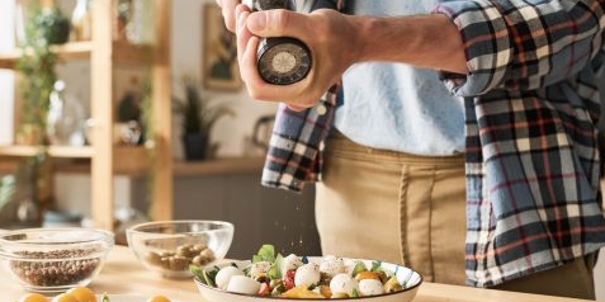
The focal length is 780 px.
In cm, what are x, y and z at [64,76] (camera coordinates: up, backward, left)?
(36, -372, 114)

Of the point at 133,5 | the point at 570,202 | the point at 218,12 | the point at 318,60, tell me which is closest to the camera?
the point at 318,60

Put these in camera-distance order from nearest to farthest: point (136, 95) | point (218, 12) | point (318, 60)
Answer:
point (318, 60), point (136, 95), point (218, 12)

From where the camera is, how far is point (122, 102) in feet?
11.5

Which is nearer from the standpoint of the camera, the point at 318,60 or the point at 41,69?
the point at 318,60

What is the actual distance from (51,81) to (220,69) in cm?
129

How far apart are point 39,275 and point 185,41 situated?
11.1 feet

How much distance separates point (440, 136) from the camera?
122 cm

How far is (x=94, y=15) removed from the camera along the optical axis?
117 inches

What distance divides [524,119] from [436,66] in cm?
22

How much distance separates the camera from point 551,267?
44.8 inches

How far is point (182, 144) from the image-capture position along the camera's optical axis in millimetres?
3958

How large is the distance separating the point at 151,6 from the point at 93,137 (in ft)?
1.88

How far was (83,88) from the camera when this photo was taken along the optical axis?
3.81 meters

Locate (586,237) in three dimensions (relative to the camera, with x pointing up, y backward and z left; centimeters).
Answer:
(-13, -116, -42)

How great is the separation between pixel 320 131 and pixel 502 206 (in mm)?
329

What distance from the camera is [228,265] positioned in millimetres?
883

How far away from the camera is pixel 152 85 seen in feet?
10.2

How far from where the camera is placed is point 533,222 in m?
1.14

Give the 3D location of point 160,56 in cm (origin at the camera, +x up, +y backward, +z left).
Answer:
(38, -309, 57)

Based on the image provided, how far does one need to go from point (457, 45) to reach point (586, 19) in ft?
0.68

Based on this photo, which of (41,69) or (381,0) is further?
(41,69)

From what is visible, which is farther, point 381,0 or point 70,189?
point 70,189
